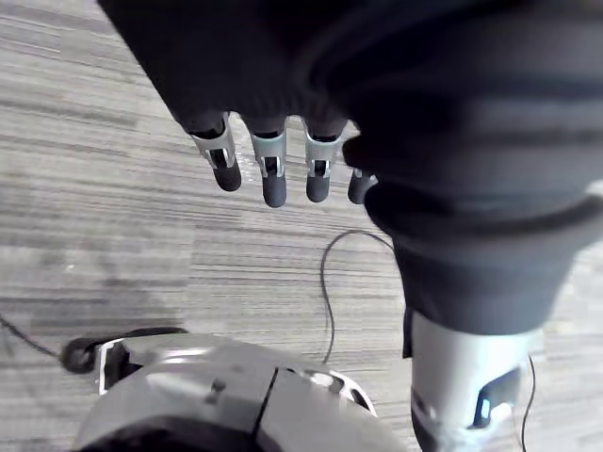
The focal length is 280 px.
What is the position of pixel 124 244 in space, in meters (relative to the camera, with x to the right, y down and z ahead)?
(-0.333, 0.013, 0.513)

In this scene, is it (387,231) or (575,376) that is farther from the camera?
(575,376)

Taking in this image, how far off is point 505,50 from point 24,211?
0.668 m

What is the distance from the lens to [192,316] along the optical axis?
0.532 metres

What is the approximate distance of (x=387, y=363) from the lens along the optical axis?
2.109ft

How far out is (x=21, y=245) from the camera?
468 millimetres

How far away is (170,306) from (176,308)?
12 millimetres

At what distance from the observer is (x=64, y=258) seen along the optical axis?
48.4 centimetres

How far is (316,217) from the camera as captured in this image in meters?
0.633

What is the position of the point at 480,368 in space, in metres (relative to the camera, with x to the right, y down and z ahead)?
(0.044, 0.034, 0.073)

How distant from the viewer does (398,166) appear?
2.36 inches

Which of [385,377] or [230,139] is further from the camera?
[385,377]

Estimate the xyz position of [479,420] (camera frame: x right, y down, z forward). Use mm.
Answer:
(48, 52, 80)

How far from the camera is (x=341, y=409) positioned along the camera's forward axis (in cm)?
16.5

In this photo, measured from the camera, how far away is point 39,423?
0.447 metres

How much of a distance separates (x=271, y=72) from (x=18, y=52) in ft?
2.388

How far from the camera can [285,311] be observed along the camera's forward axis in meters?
0.586

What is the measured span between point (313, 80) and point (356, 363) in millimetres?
642

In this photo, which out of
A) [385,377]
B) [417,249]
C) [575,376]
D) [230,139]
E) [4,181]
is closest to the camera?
[417,249]

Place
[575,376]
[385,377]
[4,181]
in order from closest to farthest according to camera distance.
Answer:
[4,181], [385,377], [575,376]

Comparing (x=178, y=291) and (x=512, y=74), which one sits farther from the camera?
(x=178, y=291)

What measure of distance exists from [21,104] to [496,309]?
735 millimetres

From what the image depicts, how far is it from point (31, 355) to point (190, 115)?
58.9cm
